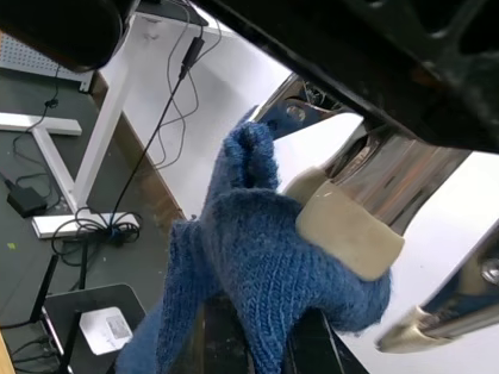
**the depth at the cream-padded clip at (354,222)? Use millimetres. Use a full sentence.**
In camera coordinates, the cream-padded clip at (354,222) has a depth of 85 millimetres.

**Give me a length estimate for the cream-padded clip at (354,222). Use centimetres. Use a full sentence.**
At its longest, the cream-padded clip at (354,222) measures roughly 2.0 centimetres.

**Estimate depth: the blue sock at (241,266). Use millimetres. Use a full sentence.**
Along the camera's viewing axis, the blue sock at (241,266) is 80 millimetres out.

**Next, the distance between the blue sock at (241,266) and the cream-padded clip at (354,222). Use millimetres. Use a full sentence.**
In the real scene, the blue sock at (241,266) and the cream-padded clip at (354,222) are separated by 23 millimetres, point to point.

